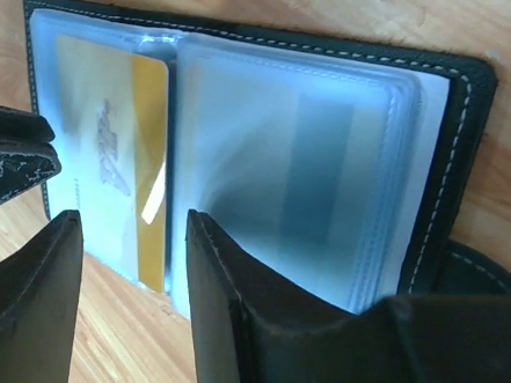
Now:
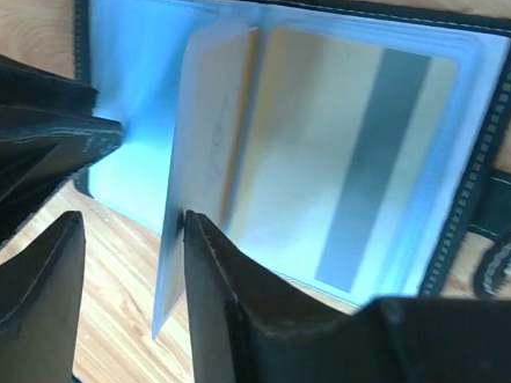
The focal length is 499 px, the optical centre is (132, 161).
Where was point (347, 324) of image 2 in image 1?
on the gripper
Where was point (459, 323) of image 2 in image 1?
on the gripper
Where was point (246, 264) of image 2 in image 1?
on the gripper
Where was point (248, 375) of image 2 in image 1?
on the gripper
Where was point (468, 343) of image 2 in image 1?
on the gripper
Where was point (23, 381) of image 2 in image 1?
on the gripper
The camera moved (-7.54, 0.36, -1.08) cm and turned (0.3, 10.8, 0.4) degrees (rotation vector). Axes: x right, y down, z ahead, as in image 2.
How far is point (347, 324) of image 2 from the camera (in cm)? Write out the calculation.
Match in image 1: it moves with the camera, so can't triangulate
Depth ≈ 4.0 cm
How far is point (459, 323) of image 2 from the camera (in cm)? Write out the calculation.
Match in image 1: it moves with the camera, so can't triangulate
Depth ≈ 3.3 cm
